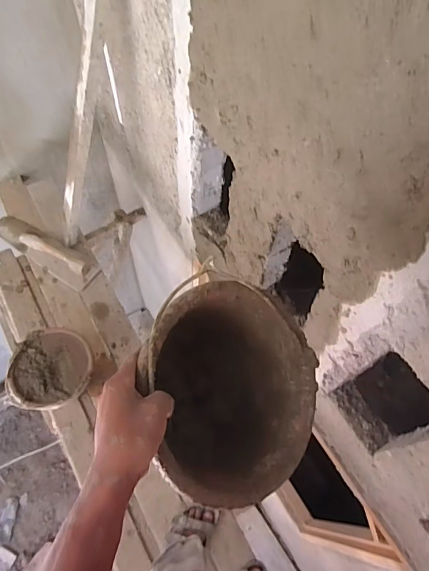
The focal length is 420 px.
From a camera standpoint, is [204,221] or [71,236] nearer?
[204,221]

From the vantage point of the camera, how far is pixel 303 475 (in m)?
2.358

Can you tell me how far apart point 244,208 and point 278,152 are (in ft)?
0.884

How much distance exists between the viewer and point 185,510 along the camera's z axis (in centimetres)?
126.6

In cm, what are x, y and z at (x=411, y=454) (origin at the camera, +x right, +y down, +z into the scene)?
(40.0, 34.3, 85.7)

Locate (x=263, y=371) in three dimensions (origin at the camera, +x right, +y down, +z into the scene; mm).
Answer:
(70, 123, 605)

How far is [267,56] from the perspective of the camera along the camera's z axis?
631 mm

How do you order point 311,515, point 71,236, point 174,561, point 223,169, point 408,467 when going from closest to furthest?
point 174,561
point 408,467
point 223,169
point 71,236
point 311,515

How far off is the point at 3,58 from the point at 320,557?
8.730ft

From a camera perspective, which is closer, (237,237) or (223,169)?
(237,237)

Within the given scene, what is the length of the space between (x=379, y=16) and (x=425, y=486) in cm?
86.3

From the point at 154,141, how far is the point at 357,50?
993mm

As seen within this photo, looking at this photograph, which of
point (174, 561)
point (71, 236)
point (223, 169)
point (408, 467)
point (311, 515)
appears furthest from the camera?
point (311, 515)

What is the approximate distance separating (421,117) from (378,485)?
3.143 ft

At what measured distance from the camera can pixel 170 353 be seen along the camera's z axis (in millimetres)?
610

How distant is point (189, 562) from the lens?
0.713m

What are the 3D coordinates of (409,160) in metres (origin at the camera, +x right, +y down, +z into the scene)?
(0.225, -0.144, 0.487)

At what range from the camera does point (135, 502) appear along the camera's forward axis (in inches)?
50.84

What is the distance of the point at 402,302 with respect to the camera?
0.627 metres

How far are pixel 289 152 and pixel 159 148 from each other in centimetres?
78.3

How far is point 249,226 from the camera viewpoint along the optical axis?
39.19 inches

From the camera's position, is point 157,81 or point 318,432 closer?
point 157,81

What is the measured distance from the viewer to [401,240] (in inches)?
22.06
